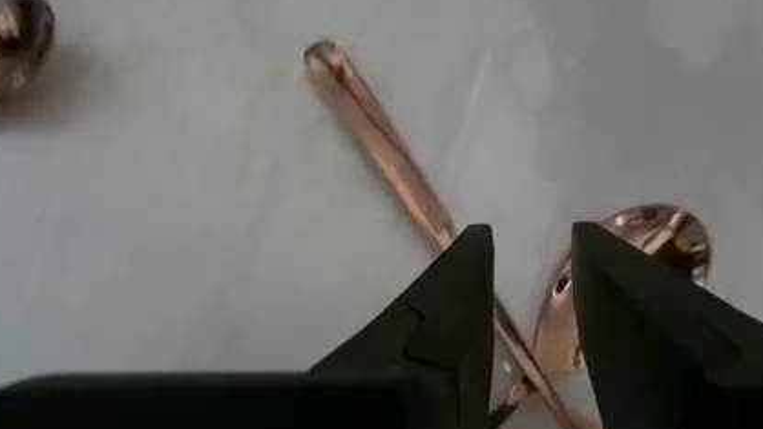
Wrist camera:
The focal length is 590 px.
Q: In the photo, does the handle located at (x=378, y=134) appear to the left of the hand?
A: yep
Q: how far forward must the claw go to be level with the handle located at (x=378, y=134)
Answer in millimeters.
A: 73 millimeters
